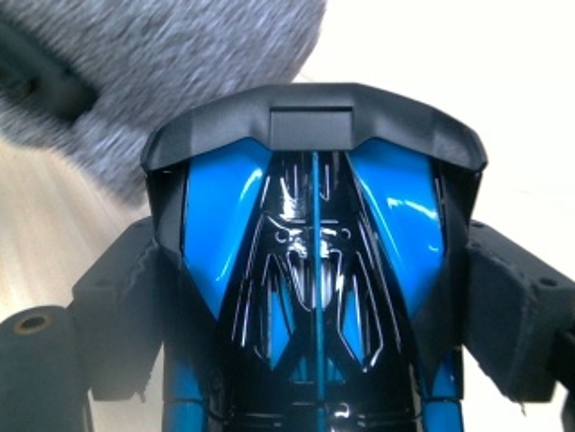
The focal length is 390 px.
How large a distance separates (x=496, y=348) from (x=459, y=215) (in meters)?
0.03

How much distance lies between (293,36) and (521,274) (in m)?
0.10

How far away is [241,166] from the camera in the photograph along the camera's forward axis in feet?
0.25

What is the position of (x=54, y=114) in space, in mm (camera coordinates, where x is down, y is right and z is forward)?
(-35, -81, 131)

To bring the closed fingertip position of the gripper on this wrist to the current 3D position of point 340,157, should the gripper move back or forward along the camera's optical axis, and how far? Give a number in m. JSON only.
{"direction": "back", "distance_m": 0.033}

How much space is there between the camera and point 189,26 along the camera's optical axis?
11.5cm

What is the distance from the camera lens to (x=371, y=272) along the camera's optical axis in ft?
0.24

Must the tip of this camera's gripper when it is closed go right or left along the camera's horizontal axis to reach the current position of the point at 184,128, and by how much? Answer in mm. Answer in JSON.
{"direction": "left", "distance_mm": 24}

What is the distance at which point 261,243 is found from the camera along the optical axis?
7.6 cm

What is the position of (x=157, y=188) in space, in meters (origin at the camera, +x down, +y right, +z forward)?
(-0.006, -0.027, 0.079)

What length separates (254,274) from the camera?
2.99 inches

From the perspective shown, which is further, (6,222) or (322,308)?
(6,222)

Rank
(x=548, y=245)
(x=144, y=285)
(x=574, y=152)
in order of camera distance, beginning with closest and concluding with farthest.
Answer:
(x=144, y=285) → (x=548, y=245) → (x=574, y=152)

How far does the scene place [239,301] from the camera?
7.5 cm

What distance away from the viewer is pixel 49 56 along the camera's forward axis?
0.12m

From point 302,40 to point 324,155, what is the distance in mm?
67

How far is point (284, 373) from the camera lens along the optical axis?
0.07m

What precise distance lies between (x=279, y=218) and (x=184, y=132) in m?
0.03

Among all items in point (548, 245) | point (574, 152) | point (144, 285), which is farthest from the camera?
point (574, 152)

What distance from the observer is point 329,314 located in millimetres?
74

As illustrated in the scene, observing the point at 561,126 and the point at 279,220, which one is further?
the point at 561,126

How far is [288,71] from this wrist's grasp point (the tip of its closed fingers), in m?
0.06

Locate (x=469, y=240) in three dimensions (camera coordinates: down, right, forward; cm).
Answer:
(0.5, 3.7, 8.0)

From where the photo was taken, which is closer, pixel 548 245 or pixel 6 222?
pixel 548 245

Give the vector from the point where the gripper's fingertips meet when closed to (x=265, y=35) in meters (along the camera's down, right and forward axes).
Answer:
(-0.063, -0.011, 0.009)

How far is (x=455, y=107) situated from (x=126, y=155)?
21.0cm

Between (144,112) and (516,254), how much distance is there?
113 millimetres
